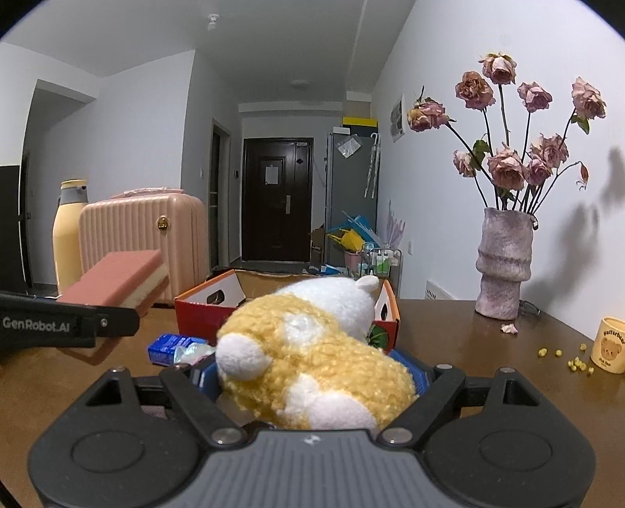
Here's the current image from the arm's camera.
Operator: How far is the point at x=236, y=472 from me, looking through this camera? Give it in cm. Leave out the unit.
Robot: 4.4
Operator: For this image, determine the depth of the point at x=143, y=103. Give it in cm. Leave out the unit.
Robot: 220.8
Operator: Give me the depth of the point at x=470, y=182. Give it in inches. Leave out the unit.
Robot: 41.0
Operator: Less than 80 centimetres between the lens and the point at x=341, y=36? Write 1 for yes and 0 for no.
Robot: 0
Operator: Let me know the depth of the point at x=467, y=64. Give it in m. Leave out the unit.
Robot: 0.853
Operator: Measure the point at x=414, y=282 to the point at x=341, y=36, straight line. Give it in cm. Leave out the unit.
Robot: 234.1
